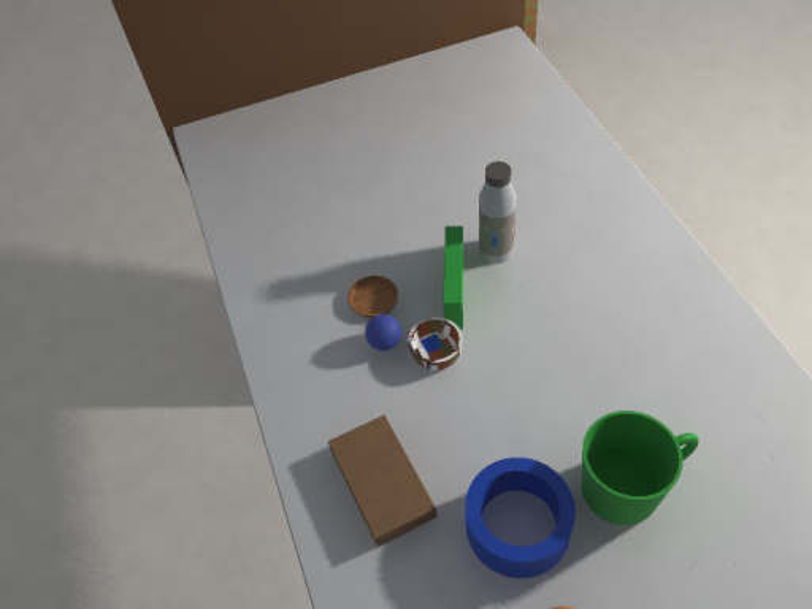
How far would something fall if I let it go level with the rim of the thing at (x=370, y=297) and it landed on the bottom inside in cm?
0.8
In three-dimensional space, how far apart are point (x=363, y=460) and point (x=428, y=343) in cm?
17.4
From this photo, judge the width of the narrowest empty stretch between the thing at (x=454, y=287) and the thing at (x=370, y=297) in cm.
5.8
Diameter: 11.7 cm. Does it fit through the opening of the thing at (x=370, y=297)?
No
